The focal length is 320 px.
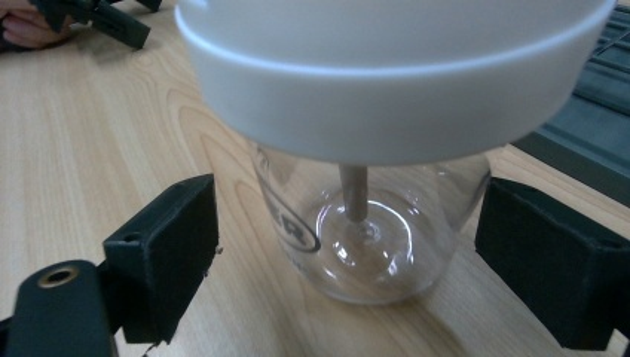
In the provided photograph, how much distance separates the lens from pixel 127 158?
19.3cm

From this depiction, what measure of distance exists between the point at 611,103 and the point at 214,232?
0.610 ft

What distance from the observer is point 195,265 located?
3.08 inches

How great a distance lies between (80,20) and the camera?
0.26 meters

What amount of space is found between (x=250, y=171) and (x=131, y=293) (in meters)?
0.12

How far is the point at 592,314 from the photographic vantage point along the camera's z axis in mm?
62

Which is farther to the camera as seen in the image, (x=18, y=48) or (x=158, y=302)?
(x=18, y=48)

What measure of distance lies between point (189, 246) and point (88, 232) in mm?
117

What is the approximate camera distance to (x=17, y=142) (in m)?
0.21

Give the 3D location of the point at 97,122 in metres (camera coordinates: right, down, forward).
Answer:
(-0.150, -0.038, 0.221)

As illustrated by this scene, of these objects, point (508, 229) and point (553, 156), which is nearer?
point (508, 229)

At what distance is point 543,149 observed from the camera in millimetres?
159

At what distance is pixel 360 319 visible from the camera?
0.391ft

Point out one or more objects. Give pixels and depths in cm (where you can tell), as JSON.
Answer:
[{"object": "broad white lid", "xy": [394, 82]}, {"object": "tabletop", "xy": [91, 149], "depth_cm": 20.1}, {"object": "clear glass jar", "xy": [372, 240]}]

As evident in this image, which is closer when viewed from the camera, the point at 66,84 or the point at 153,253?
the point at 153,253

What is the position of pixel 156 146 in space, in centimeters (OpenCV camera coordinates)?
(-9.7, -1.9, 19.8)

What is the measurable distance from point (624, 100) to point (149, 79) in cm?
29.8

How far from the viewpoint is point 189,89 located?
0.24m
